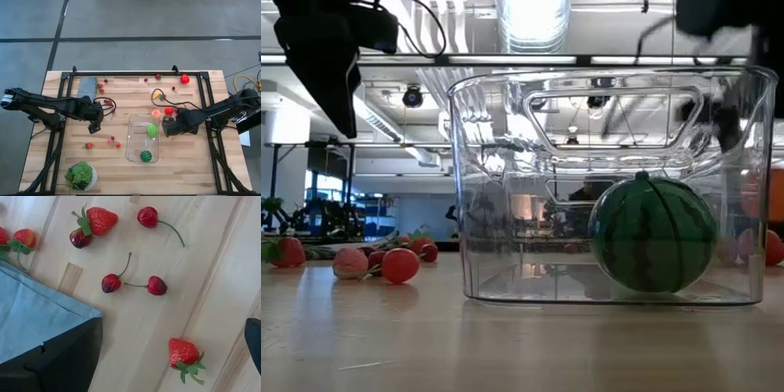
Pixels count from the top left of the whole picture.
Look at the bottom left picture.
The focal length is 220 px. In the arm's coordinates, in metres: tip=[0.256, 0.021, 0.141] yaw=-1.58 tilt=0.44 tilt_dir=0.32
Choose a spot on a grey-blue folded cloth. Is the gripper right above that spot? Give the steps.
Grey-blue folded cloth: pixel (0, 311)
Spot straight below the gripper: (183, 313)
Gap right in the picture ≈ -0.238 m
Gap up in the picture ≈ 0.003 m
Picture right, in the arm's axes = (cos(yaw), sin(yaw)) = (cos(-1.58), sin(-1.58)) = (-0.009, -1.000)
Picture up, in the arm's axes = (-sin(yaw), cos(yaw)) = (1.000, -0.009)
Move = gap right * picture right + gap up * picture up = -0.238 * (-0.009, -1.000) + 0.003 * (1.000, -0.009) = (0.005, 0.238) m
Goal = tip + move = (0.256, 0.021) + (0.005, 0.238) = (0.261, 0.259) m
Distance to move = sqrt(0.005^2 + 0.238^2) = 0.238 m
Lined up (within 0.02 m)? 0.238 >= 0.02, so no
